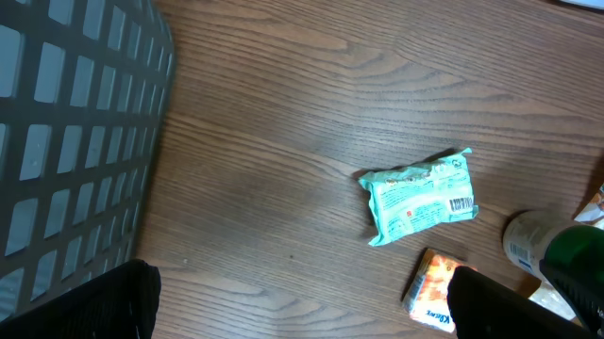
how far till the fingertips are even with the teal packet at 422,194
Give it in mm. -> Looks like 198 mm.
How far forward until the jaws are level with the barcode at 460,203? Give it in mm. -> The barcode at 460,203: 199 mm.
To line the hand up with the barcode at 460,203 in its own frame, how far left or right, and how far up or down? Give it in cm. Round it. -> To line the gripper up with the barcode at 460,203 in its own frame, it should move 16 cm right and 10 cm down.
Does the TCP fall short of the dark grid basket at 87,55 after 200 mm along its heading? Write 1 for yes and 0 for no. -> 0
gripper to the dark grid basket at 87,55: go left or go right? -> Hmm, left.
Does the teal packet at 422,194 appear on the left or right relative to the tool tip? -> Confirmed: right.
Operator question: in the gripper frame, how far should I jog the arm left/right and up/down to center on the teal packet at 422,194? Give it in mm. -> Move the gripper 121 mm right and 87 mm down.
